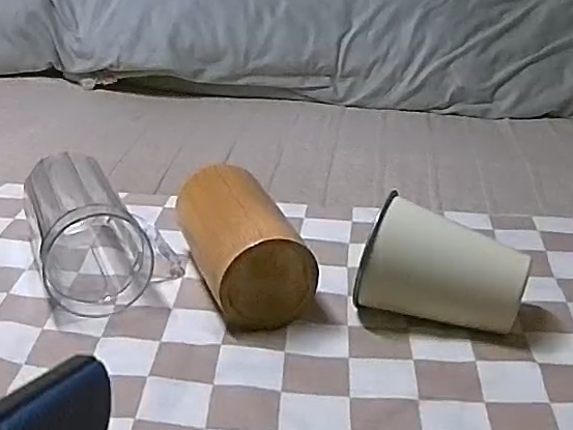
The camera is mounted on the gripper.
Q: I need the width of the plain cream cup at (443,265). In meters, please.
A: ~0.066 meters.
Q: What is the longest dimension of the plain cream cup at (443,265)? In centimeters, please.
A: ~10.6 centimeters.
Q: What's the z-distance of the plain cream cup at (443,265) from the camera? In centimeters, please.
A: ~48.7 centimeters.
